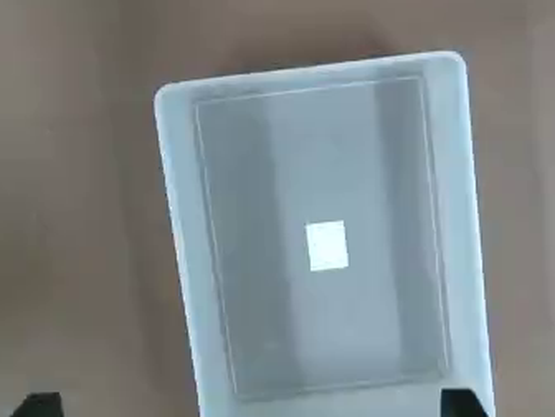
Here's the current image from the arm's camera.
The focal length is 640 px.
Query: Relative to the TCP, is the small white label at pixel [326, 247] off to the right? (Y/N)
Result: Y.
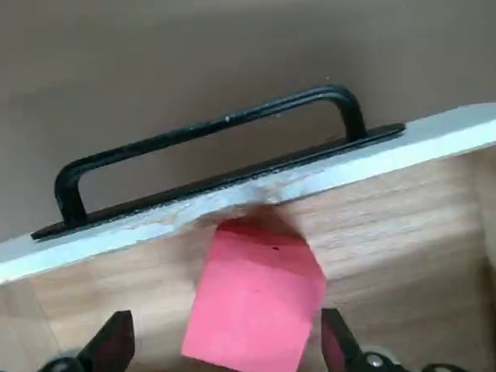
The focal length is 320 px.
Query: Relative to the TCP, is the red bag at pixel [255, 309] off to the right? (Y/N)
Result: Y.
